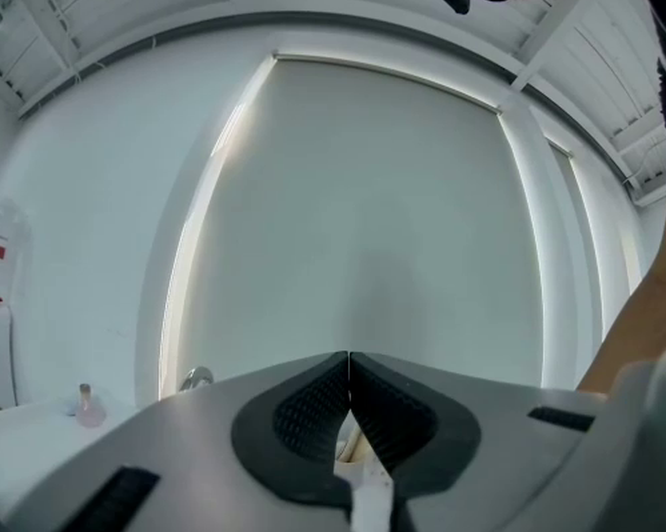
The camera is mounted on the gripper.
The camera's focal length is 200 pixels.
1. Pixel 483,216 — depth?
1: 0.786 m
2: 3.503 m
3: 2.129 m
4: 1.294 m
1
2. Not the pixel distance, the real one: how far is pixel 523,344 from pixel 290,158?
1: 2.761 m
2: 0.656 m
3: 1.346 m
3
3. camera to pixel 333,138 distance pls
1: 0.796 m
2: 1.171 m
1
